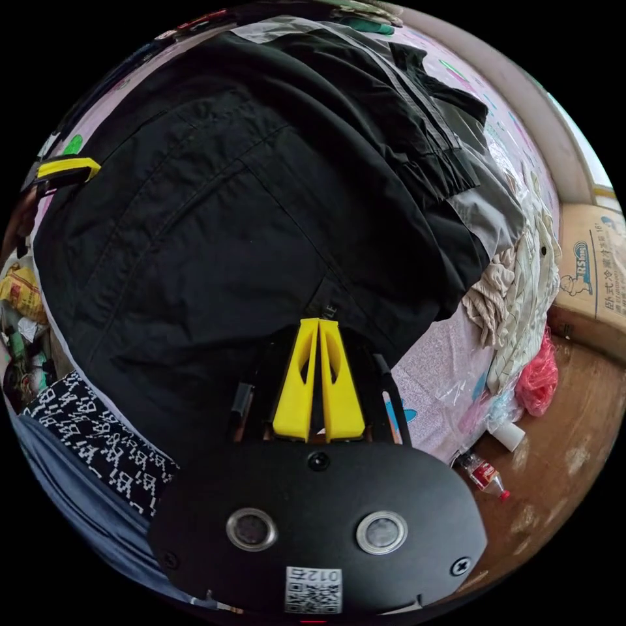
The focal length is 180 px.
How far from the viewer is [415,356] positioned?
10.92 inches

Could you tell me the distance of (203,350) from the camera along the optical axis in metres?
0.187

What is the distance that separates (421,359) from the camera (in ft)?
0.925

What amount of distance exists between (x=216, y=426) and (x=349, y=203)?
34.2cm

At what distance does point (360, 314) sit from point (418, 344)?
142 mm

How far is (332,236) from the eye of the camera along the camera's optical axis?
18.5cm

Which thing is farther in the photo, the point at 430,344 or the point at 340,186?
the point at 430,344

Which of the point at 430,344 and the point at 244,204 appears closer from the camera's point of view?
the point at 244,204

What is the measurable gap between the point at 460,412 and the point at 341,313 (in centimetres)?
48.3

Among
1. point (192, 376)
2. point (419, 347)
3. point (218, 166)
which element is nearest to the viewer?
point (218, 166)

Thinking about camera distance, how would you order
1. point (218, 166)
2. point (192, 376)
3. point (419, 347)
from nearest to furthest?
point (218, 166) < point (192, 376) < point (419, 347)

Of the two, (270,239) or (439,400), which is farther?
(439,400)

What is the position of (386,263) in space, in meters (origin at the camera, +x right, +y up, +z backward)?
(0.084, 0.064, -0.196)

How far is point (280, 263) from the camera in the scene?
184mm

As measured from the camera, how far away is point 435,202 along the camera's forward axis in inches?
6.31

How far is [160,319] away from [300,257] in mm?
180

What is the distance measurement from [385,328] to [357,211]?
0.141 metres

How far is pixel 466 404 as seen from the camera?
366 mm

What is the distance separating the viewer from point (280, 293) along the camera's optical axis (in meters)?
0.192

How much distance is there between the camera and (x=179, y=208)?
15.2 cm

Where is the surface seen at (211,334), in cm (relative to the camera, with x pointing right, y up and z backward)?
(-11.3, -1.8, -18.3)

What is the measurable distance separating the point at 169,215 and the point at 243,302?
0.141 metres

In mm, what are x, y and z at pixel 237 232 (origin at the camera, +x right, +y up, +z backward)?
(-81, 91, -170)
